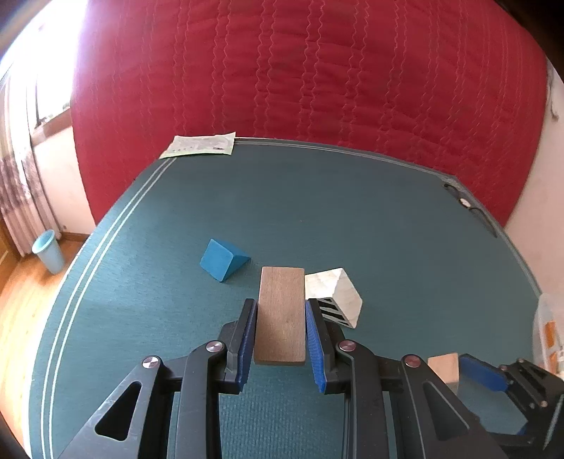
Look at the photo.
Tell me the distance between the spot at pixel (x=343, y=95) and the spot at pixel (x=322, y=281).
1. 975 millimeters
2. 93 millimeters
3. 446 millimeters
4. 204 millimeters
3. 446 millimeters
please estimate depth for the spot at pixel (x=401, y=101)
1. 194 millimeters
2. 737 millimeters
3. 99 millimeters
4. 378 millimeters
4. 378 millimeters
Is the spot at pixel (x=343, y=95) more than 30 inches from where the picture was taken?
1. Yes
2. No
2. No
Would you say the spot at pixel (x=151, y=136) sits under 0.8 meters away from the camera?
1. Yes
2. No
1. Yes
